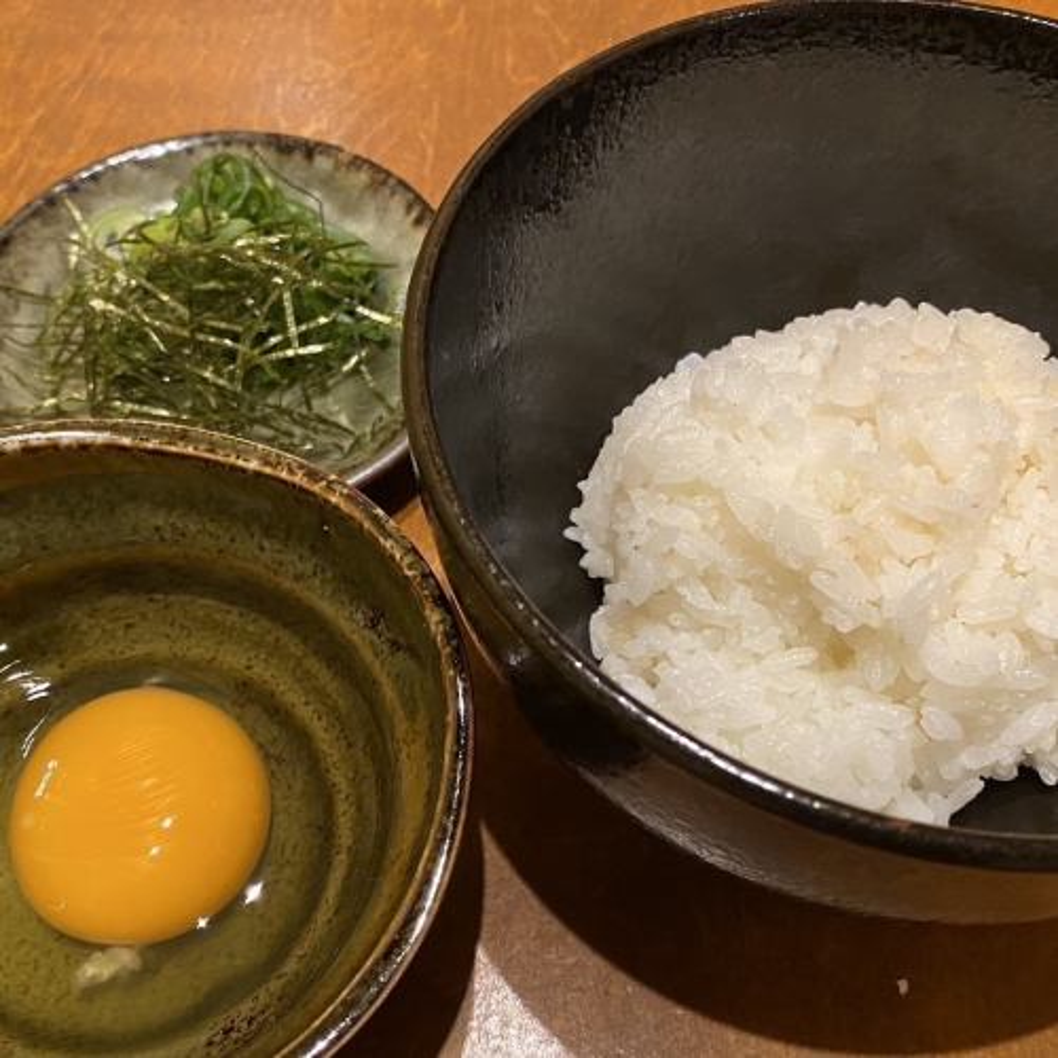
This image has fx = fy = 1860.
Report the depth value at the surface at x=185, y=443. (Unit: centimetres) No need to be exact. about 28 centimetres
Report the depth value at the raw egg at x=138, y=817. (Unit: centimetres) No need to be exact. about 28 centimetres
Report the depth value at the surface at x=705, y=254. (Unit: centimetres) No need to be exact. about 32 centimetres
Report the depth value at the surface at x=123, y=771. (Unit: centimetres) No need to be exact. about 28 centimetres
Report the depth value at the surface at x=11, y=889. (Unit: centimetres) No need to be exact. about 28 centimetres
